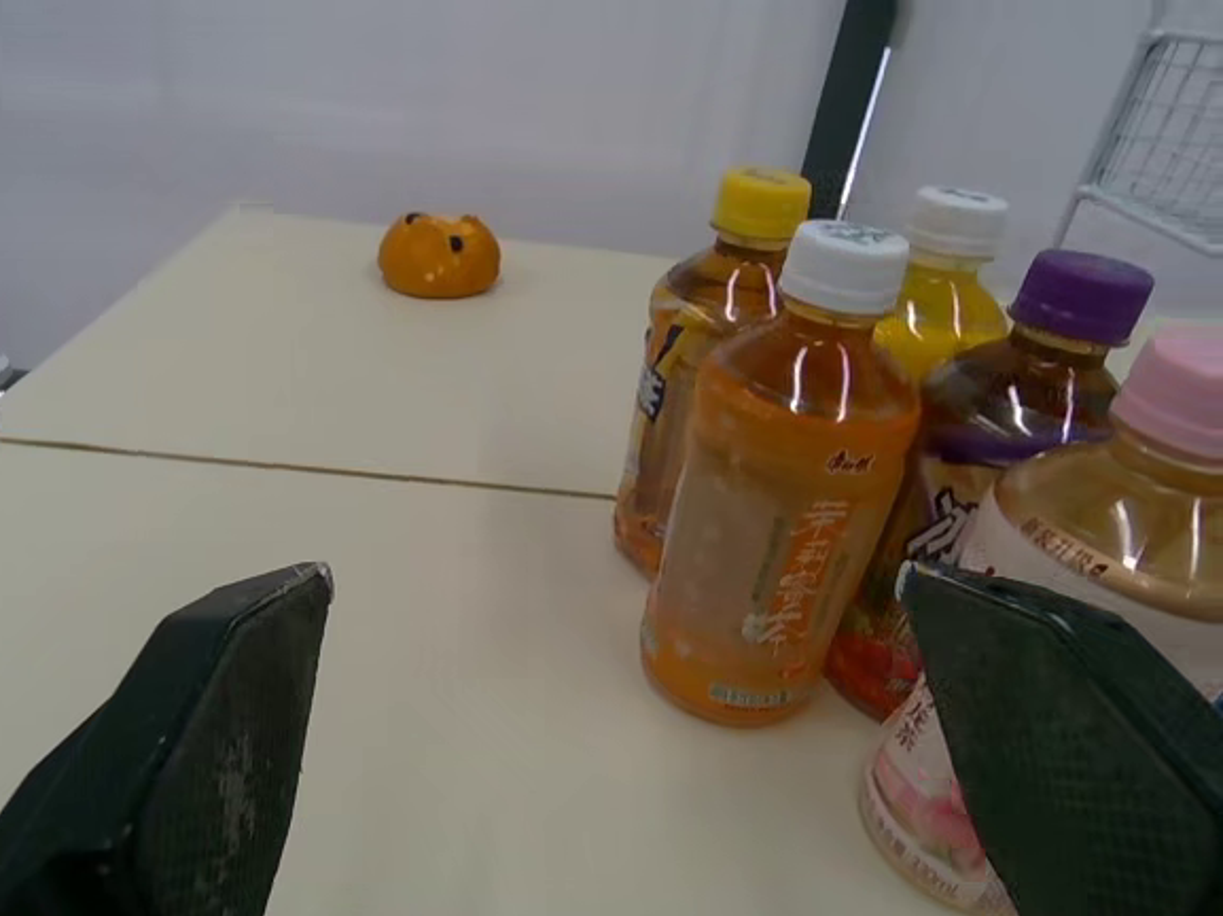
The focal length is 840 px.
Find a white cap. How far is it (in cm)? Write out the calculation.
Position in the image: (844, 266)
Edges: (789, 253), (902, 281)
Span in pixels = sqrt((902 - 789)^2 + (281 - 253)^2) = 116 px
Actual span: about 2.9 cm
Depth = focal length * actual span / span in pixels = 840 * 2.9 / 116 = 21.0 cm
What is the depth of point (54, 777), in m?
0.061
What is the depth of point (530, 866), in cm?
22.2
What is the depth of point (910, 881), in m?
0.227
